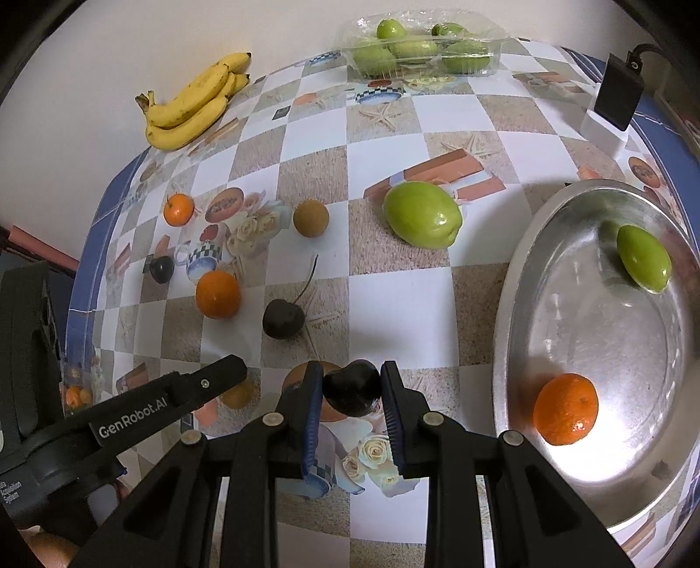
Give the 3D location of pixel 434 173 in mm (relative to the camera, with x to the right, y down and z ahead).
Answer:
(64, -95, 178)

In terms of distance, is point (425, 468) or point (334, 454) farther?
point (334, 454)

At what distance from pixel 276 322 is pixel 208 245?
13.0 cm

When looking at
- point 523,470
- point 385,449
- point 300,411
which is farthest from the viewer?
point 385,449

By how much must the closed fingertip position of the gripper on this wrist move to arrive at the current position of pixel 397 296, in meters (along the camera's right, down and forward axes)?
(0.029, -0.039, 0.036)

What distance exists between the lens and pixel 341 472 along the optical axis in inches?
5.79

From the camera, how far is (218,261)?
0.222m

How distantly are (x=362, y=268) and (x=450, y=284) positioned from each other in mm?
58

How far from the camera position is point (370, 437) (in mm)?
149

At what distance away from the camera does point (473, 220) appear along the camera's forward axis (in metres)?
0.161

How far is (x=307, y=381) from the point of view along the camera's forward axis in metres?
0.102

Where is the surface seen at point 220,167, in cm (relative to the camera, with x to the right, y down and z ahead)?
(-14.9, -15.4, 25.9)

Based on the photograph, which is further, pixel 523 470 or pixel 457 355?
pixel 457 355

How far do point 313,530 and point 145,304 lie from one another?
28.8cm

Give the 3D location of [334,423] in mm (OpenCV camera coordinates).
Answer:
(-9, 78, 157)

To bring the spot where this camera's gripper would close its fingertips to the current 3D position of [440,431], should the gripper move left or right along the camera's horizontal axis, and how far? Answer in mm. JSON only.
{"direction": "right", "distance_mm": 27}

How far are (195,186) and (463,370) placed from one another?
0.335 meters

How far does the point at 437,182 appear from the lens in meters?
0.175

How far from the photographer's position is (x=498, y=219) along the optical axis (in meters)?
0.156

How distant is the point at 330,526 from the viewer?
0.137 m

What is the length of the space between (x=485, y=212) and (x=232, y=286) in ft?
0.618

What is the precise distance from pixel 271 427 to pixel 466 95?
30.2 centimetres

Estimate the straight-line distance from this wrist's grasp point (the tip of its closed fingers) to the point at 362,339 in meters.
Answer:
0.039

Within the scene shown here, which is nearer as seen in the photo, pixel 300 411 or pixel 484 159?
pixel 300 411

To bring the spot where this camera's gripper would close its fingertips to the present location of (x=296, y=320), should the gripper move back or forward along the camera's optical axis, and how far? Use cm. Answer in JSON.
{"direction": "forward", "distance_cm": 3.8}

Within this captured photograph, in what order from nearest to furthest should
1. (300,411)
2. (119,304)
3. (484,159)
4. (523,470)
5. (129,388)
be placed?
(523,470)
(300,411)
(484,159)
(129,388)
(119,304)

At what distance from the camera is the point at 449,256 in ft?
0.529
